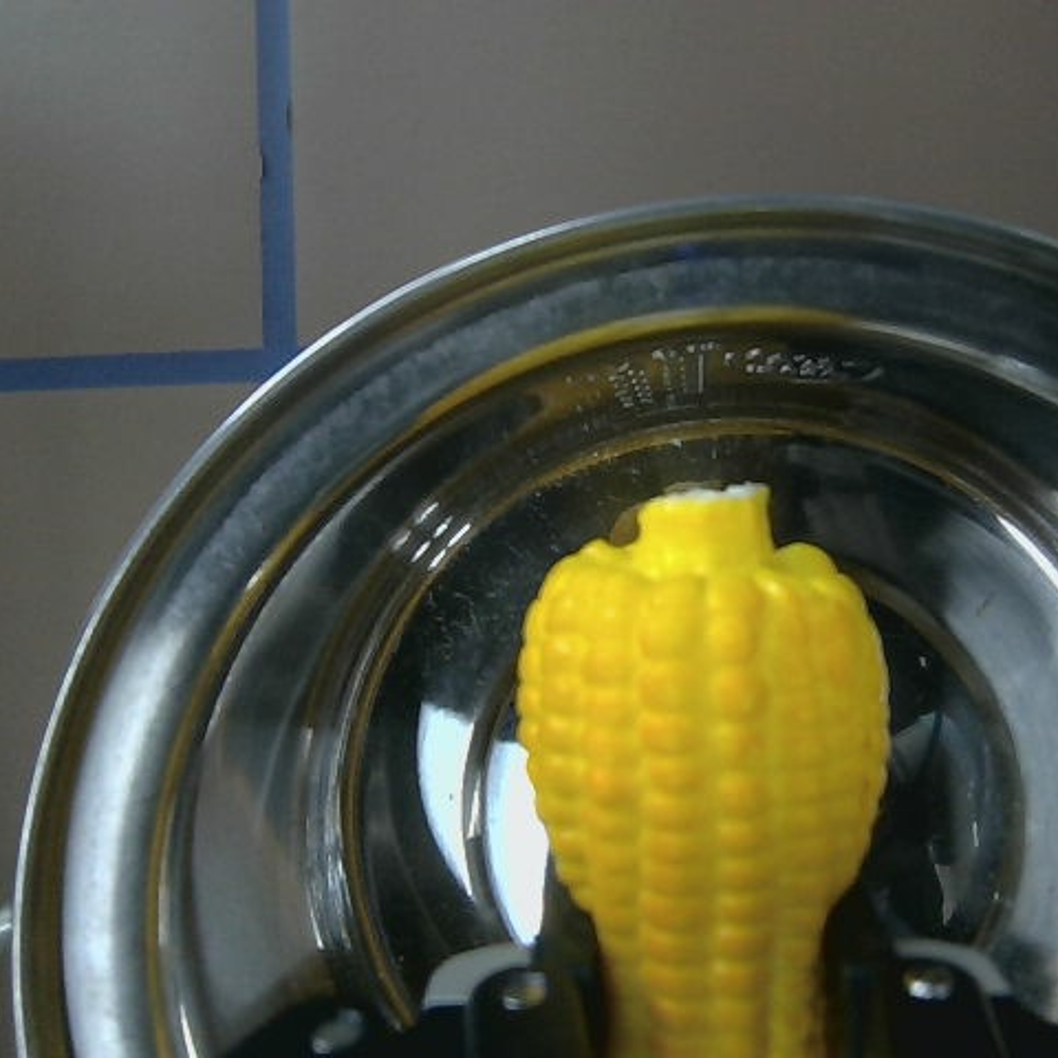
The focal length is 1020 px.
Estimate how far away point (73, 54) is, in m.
0.30
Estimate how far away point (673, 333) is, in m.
0.17
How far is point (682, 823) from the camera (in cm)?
12.8
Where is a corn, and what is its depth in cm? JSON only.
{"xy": [706, 728], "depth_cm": 12.7}
